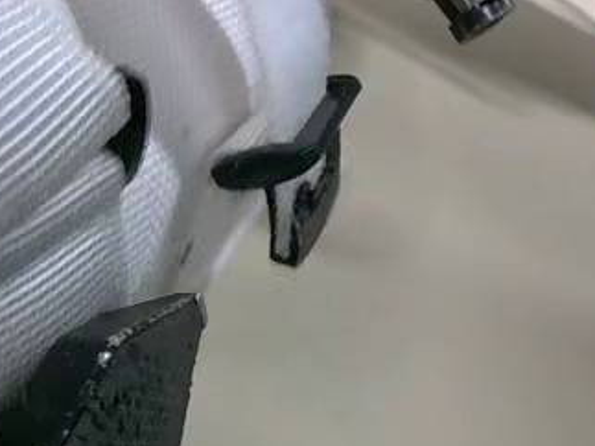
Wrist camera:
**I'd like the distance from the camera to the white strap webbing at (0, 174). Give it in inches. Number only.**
2.6

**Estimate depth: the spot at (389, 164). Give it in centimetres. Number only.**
19.6

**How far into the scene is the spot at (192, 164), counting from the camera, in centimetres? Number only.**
10.2

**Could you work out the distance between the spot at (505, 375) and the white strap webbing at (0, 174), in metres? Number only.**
0.132

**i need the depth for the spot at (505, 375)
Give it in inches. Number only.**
6.6

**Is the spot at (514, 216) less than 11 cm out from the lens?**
No

